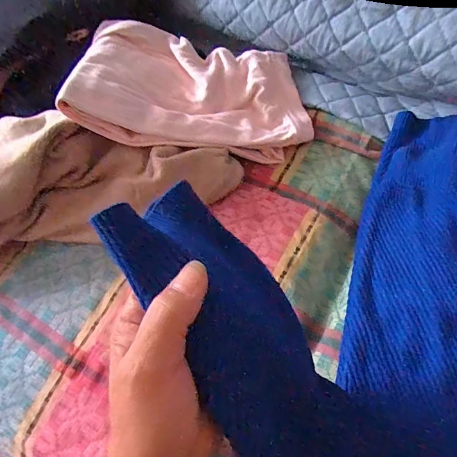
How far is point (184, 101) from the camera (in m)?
0.465
